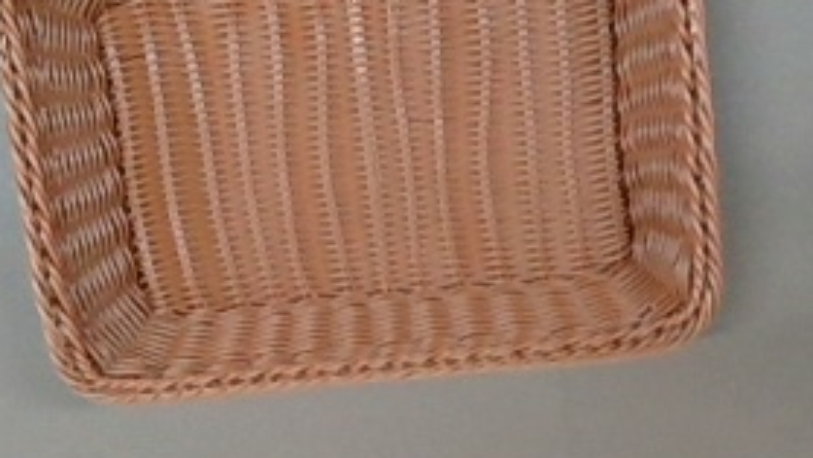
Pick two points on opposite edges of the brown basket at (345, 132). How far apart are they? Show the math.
True span ~ 34.4 cm
Edges: (15, 163), (708, 97)
Apparent span = sqrt((708 - 15)**2 + (163 - 97)**2) = 696 px
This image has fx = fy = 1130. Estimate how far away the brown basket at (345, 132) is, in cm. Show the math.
Depth = focal length * true span / apparent span = 1130 * 34.4 / 696 = 55.9 cm
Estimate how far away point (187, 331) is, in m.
0.615
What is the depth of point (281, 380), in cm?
57.6
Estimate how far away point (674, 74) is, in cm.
55.9
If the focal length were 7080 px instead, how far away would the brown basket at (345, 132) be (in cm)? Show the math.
Depth = focal length * true span / apparent span = 7080 * 34.4 / 696 = 349.9 cm
